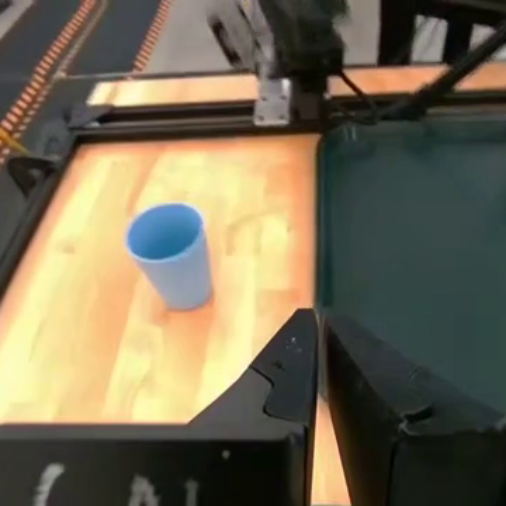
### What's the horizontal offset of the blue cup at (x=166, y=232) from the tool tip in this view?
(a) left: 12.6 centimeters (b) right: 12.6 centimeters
(a)

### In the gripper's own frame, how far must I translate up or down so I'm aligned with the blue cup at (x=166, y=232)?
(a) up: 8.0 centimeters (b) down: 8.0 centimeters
(b)

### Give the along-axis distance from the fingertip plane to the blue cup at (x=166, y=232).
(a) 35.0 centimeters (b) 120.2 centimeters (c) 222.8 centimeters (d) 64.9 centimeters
(a)

